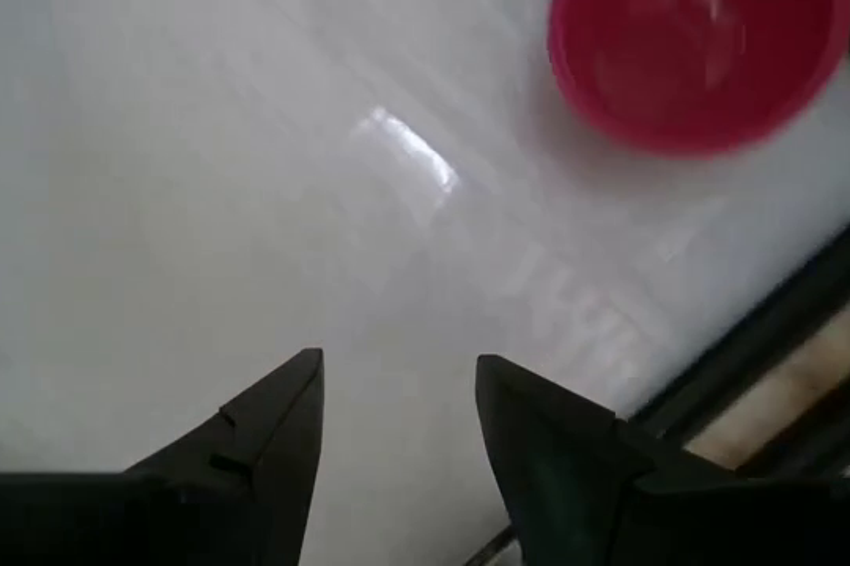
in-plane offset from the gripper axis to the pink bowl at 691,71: right: 15.0 cm and up: 6.6 cm
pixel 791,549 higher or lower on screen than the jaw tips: lower
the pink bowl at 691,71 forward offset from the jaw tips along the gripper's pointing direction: 16.2 cm
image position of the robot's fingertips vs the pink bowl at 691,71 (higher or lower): lower
